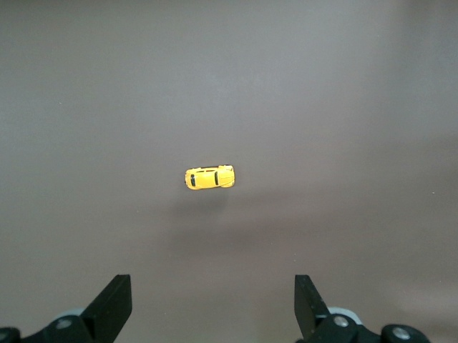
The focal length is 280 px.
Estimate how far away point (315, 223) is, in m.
0.63
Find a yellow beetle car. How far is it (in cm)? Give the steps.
Position in the image: (210, 178)
Edges: (184, 179), (234, 175)
Span in pixels = sqrt((234 - 184)^2 + (179 - 175)^2) = 50 px
Actual span: about 10.7 cm
Depth = focal length * actual span / span in pixels = 280 * 10.7 / 50 = 59.9 cm
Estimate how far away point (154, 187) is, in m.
0.62
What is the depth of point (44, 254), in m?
0.64
